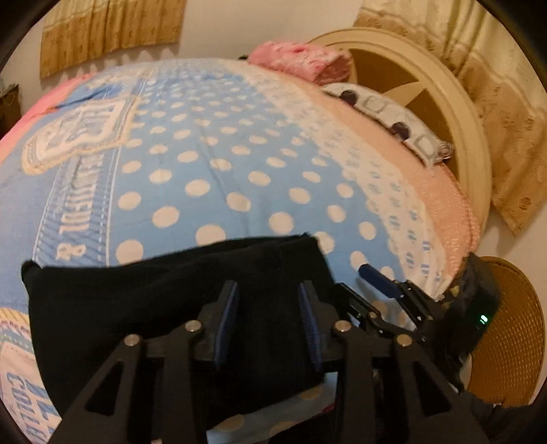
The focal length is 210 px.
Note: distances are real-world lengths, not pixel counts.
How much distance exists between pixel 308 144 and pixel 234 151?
16.6cm

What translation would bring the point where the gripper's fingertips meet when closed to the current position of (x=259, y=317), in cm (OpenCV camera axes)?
(-0.5, 2.8, 1.7)

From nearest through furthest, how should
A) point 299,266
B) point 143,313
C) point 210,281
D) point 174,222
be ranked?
point 143,313 < point 210,281 < point 299,266 < point 174,222

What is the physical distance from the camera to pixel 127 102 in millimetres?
378

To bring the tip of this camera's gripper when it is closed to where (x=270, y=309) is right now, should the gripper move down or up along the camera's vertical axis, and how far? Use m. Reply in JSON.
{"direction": "down", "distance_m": 0.024}

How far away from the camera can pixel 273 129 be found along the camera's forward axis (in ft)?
1.31

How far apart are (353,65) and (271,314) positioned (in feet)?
4.91

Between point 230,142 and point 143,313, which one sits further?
point 230,142

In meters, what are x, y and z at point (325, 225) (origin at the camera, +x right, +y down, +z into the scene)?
(0.078, -0.010, 0.272)

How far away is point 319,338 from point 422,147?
2.659 feet

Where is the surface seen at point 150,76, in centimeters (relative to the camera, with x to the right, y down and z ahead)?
(-45.6, -61.3, 54.8)

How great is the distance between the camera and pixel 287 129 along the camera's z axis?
41.7 cm

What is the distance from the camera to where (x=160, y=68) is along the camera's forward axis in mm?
655

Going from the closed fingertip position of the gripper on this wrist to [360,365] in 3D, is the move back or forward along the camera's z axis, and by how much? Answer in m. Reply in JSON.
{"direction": "back", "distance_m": 0.078}

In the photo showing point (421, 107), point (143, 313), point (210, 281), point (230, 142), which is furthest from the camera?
point (421, 107)

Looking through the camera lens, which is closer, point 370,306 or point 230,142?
point 370,306

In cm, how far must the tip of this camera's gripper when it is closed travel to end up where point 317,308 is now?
4.7

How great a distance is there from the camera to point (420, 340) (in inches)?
5.11

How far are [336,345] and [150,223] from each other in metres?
0.22

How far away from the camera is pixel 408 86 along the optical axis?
2.356 feet

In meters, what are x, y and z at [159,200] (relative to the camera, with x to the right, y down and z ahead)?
(-0.132, -0.040, 0.230)

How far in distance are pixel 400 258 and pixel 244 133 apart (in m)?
0.35

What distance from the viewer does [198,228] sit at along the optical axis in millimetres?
219

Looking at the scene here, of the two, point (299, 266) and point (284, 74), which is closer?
point (299, 266)

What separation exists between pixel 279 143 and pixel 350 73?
1.19 meters

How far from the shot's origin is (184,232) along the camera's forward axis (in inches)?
8.34

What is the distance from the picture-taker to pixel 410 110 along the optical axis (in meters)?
0.77
